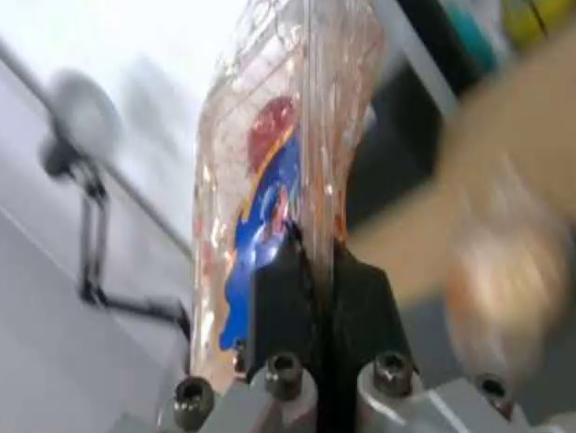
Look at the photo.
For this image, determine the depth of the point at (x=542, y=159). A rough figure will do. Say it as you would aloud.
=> five hundred two millimetres
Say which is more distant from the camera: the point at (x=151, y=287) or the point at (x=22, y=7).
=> the point at (x=151, y=287)
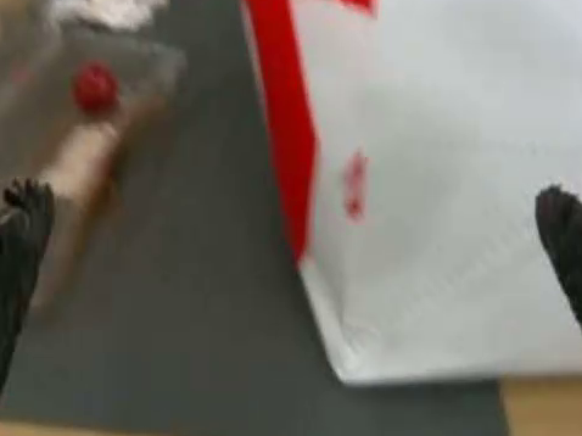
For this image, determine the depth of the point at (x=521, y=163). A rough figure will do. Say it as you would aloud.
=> two hundred twenty-eight millimetres
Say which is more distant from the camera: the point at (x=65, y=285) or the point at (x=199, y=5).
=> the point at (x=199, y=5)
